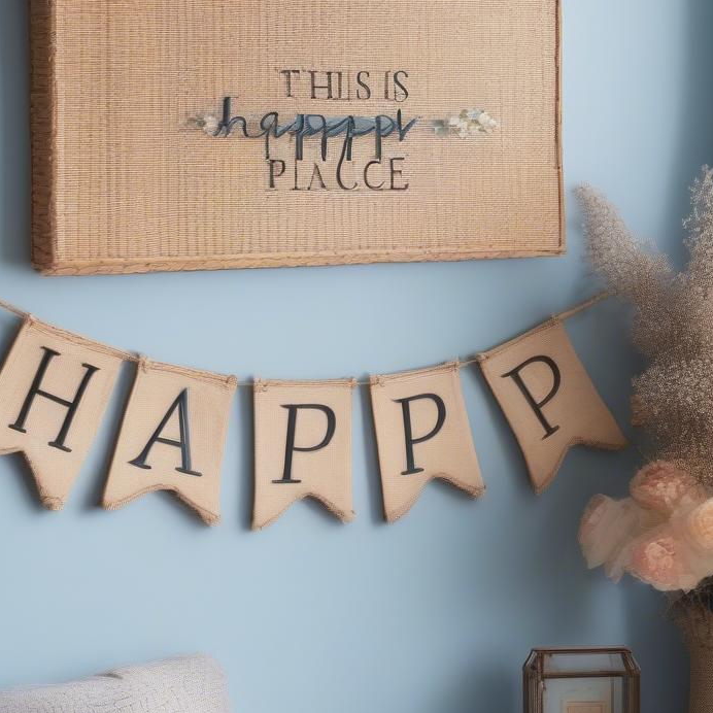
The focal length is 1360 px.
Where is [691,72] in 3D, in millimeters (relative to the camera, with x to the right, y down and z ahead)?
(541, -458, 2196)

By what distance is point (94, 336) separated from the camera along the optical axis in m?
1.82

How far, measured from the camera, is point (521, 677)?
2.07 m

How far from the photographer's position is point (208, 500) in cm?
185

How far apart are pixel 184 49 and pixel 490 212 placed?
501 mm

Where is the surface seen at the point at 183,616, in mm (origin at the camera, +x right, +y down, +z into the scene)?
(-236, 356, 1861)

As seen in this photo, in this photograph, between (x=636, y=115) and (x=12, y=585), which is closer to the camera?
(x=12, y=585)

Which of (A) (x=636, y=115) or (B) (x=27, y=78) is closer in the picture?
(B) (x=27, y=78)

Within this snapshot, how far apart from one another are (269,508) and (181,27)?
66 centimetres

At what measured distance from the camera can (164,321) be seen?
1858 millimetres

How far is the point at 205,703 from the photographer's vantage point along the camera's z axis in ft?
5.76

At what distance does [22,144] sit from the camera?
5.84 feet

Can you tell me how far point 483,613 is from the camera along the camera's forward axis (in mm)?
2050

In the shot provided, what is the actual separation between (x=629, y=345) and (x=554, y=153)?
13.2 inches

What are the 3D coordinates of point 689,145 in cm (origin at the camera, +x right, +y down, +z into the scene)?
(54, -34, 220)

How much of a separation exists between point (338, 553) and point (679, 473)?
0.50m

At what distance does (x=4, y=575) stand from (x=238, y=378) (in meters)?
0.40

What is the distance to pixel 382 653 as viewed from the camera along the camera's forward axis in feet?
6.49

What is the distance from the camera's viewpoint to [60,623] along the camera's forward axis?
5.89 feet

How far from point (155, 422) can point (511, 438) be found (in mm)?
559
